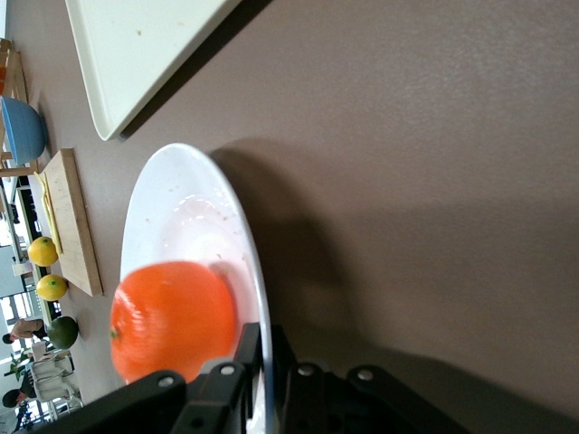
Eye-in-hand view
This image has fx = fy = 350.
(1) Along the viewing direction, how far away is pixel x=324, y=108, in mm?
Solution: Approximately 146 mm.
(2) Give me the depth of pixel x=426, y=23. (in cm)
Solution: Around 10.8 cm.
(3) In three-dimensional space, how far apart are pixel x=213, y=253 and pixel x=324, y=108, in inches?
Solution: approx 4.7 in
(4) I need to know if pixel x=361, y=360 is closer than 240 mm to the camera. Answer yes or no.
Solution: yes
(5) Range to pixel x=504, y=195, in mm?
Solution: Looks like 101 mm.
